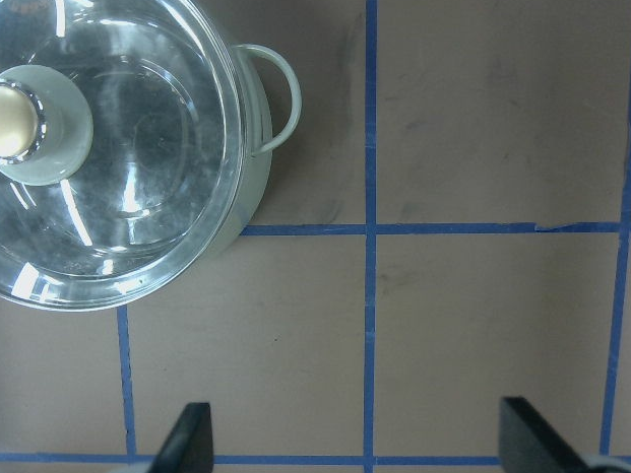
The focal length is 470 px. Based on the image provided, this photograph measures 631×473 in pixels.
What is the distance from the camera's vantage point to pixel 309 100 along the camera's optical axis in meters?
0.43

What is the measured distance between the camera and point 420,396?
0.47 metres

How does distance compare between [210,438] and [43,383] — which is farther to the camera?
[43,383]

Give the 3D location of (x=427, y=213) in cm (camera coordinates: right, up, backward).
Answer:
(10.5, 2.1, -43.9)

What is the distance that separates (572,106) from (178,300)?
41.0cm

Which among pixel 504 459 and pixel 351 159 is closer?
pixel 504 459

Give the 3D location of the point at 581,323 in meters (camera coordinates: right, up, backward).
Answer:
(0.257, -0.084, -0.450)

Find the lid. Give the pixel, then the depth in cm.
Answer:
(142,176), 36.0 cm

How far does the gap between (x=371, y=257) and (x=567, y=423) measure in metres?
0.26

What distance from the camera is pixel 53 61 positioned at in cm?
35.7

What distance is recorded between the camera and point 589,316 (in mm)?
448

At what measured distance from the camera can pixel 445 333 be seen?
0.46 m

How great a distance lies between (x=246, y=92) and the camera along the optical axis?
305 millimetres

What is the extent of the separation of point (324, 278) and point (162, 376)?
0.631 feet

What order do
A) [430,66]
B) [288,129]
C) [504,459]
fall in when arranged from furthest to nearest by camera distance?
[430,66] > [288,129] > [504,459]

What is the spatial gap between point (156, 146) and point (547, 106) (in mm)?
339

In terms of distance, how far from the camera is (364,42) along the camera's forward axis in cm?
41.8

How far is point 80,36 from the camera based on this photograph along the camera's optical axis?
13.77 inches
